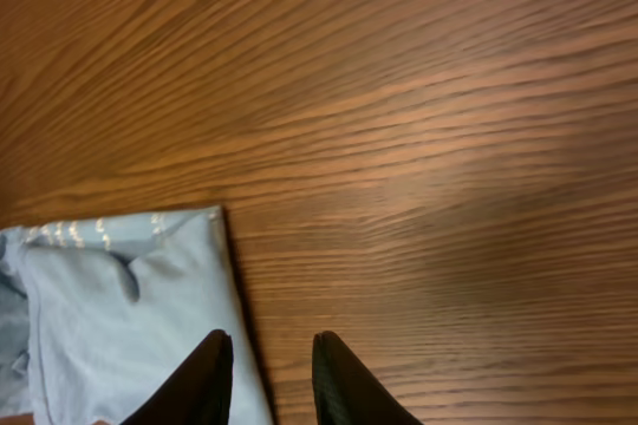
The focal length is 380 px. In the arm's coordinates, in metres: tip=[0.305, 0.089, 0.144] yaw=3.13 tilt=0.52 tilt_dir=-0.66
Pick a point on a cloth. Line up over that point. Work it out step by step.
Cloth: pixel (57, 313)
Spot straight below the gripper: (376, 240)
Gap right in the image ≈ -0.273 m
Gap up in the image ≈ -0.089 m
Image right, in the arm's axes = (cos(yaw), sin(yaw)) = (cos(3.13), sin(3.13)) = (-1.000, 0.012)
Image up, in the arm's axes = (-sin(yaw), cos(yaw)) = (-0.012, -1.000)
Move = gap right · image right + gap up · image up = -0.273 · (-1.000, 0.012) + (-0.089) · (-0.012, -1.000) = (0.274, 0.086) m
Goal = tip + move = (0.305, 0.089) + (0.274, 0.086) = (0.579, 0.175) m
Length of the move = √(0.274² + 0.086²) = 0.287 m
Lined up to begin with (within 0.02 m)? 0.287 ≥ 0.02, so no
